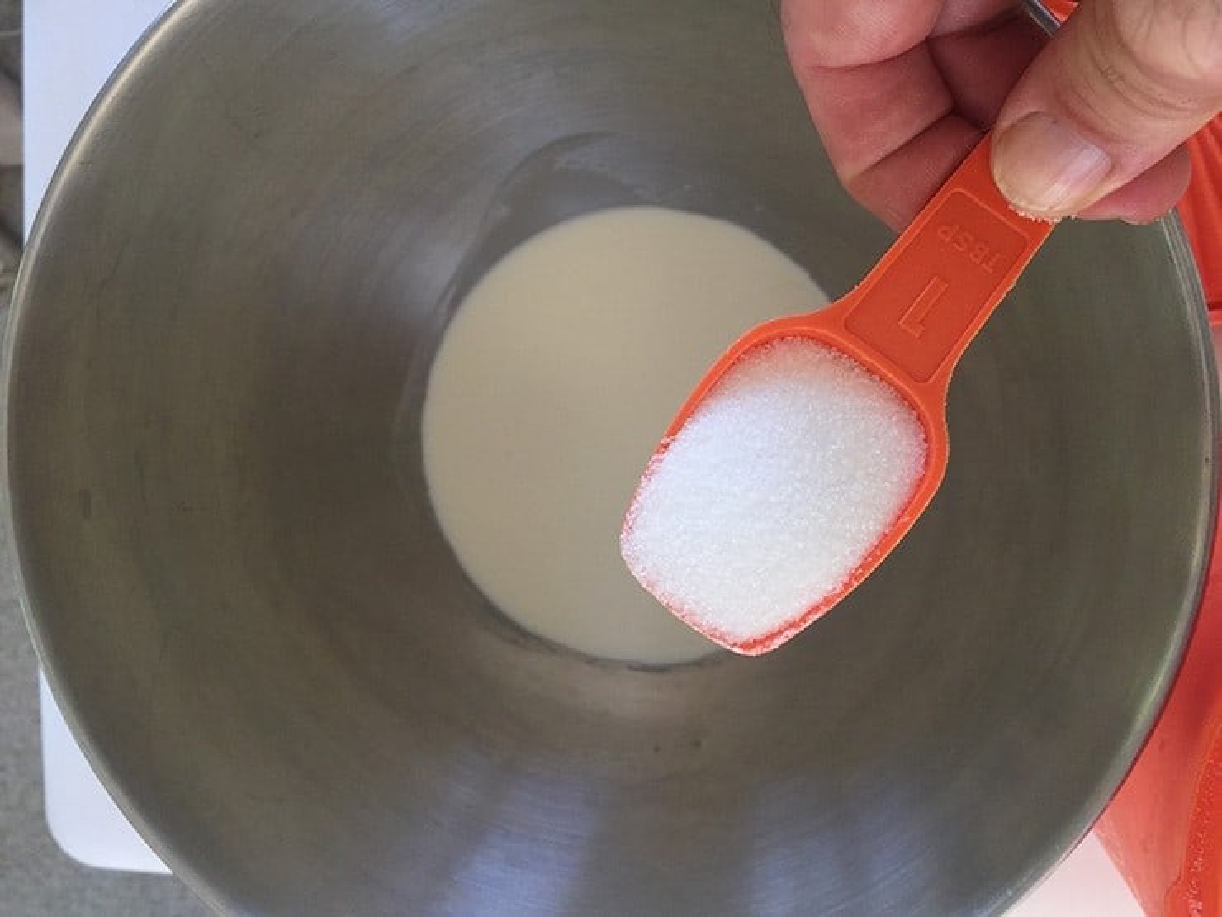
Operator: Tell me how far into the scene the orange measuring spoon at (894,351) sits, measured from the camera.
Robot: Approx. 26.0 centimetres.
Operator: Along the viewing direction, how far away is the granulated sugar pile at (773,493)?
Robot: Approx. 26.3 centimetres.
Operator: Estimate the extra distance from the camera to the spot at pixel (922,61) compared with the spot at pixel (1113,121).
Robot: Approx. 5.6 centimetres.
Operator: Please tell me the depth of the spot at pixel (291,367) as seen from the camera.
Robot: Approx. 31.4 centimetres.
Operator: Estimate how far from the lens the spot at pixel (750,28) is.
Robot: Approx. 29.2 centimetres.
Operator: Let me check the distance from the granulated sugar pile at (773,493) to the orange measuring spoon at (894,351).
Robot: Approx. 2.7 centimetres.
